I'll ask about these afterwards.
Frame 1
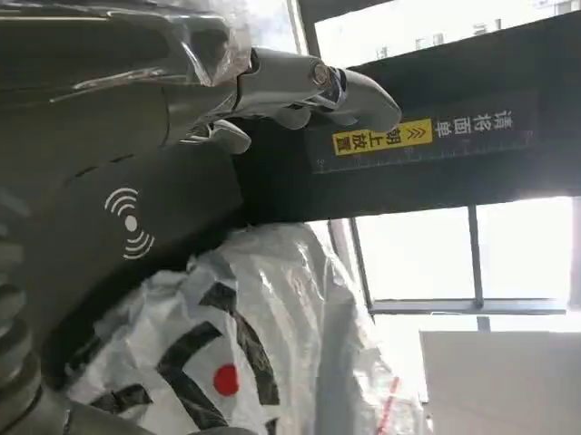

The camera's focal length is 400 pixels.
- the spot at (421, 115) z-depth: 11.0 inches
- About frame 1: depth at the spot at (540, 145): 10.5 inches
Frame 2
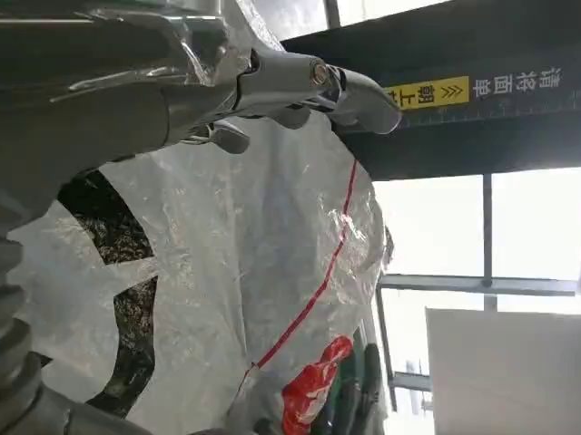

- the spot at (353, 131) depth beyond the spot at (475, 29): 1.9 inches
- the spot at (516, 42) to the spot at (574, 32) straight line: 1.2 inches
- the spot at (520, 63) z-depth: 9.6 inches
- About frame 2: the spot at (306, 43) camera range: 11.0 inches
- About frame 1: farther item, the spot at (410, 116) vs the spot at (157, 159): the spot at (410, 116)
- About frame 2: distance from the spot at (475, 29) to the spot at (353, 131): 3.9 inches
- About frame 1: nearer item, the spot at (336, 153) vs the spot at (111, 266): the spot at (111, 266)
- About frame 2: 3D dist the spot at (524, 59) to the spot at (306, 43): 5.6 inches
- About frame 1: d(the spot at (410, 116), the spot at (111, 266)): 8.6 inches
